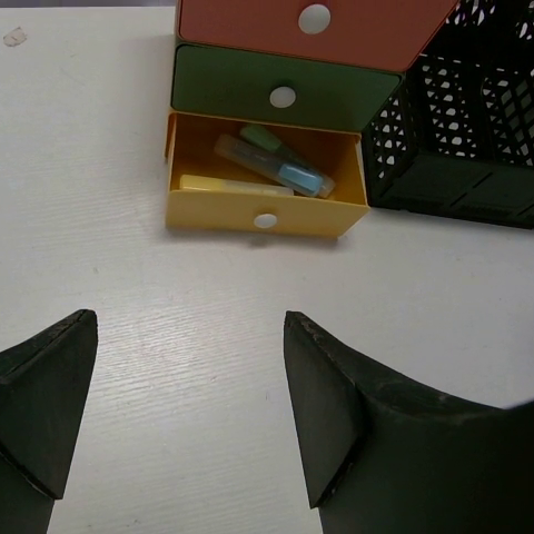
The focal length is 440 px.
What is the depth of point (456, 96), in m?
0.566
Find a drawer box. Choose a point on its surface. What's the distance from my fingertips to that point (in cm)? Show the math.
Where the fingertips would meet: at (188, 320), depth ≈ 14.9 cm
Drawer box: at (224, 82), depth ≈ 36.1 cm
Forward = object depth - fingertip depth = 36.1 - 14.9 = 21.2 cm
Right of the fingertips ≈ 2.2 cm
Down from the fingertips ≈ -17.3 cm
Distance = √(forward² + right² + down²) = √(21.2² + 2.2² + (-17.3)²) = 27.5 cm
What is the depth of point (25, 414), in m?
0.091
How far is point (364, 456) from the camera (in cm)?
7.4
